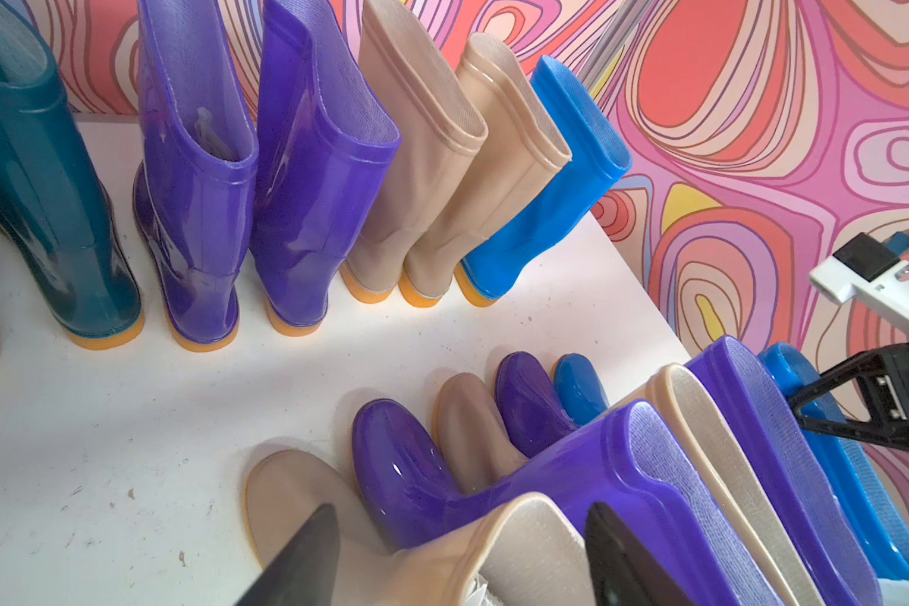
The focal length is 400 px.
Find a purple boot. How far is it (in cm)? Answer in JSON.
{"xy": [326, 129], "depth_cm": 23.6}
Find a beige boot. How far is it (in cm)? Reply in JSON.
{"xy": [406, 70], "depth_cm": 30.7}
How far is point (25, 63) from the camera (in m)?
0.172
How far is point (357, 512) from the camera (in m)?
0.341
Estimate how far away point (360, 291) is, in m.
0.489
